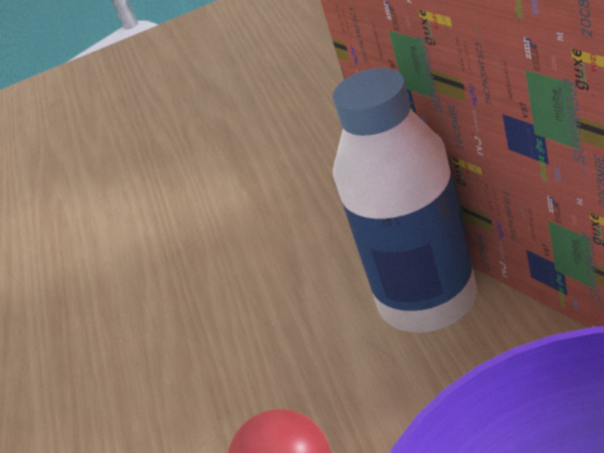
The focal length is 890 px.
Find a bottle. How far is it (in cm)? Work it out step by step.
Location: (401, 205)
Edges: (346, 213), (453, 187)
Span in pixels = √((453 - 346)² + (213 - 187)²) = 110 px
True span ≈ 4.8 cm
Distance from the camera = focal length · true span / span in pixels = 890 · 4.8 / 110 = 38.8 cm
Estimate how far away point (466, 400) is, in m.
0.329
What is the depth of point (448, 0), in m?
0.334
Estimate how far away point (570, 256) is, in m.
0.371
